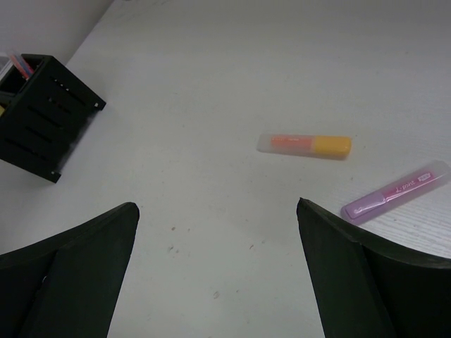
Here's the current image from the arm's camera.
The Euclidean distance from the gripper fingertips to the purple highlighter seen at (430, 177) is 26 cm.
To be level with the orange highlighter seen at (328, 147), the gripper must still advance 16 cm.
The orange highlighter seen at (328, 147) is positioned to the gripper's right.
